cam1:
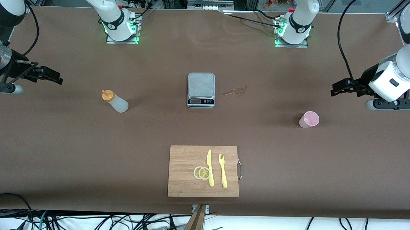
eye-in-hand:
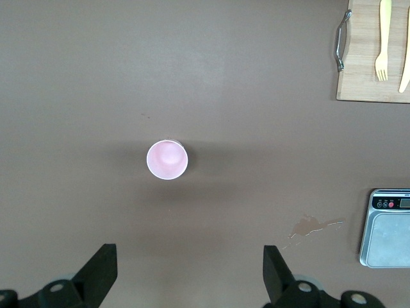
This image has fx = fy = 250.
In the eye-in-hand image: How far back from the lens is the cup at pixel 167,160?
54.8 cm
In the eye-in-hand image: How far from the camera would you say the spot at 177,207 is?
57.7 cm
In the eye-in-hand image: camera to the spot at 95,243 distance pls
58.4 cm
